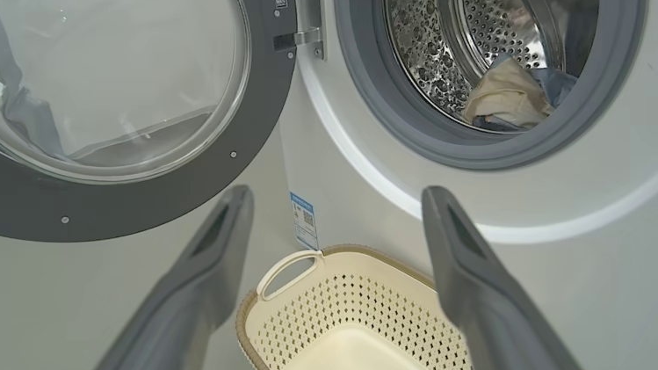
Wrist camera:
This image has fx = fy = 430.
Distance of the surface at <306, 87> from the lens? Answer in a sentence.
The surface at <306, 87> lies at roughly 59.8 centimetres from the camera.
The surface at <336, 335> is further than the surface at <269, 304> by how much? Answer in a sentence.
The camera's distance to the surface at <336, 335> is greater than its distance to the surface at <269, 304> by 10.7 centimetres.
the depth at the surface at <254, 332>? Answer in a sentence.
The photo places the surface at <254, 332> at a depth of 53.3 centimetres.
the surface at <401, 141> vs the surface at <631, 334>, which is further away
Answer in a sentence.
Of the pair the surface at <401, 141> and the surface at <631, 334>, the one farther out is the surface at <401, 141>.
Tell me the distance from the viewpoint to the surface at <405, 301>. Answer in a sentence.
From the viewpoint of this photo, the surface at <405, 301> is 58.9 centimetres away.
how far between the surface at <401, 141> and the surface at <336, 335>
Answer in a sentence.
The distance of the surface at <401, 141> from the surface at <336, 335> is about 32.2 centimetres.
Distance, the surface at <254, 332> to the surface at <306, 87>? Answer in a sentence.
The vector from the surface at <254, 332> to the surface at <306, 87> has a length of 33.4 centimetres.
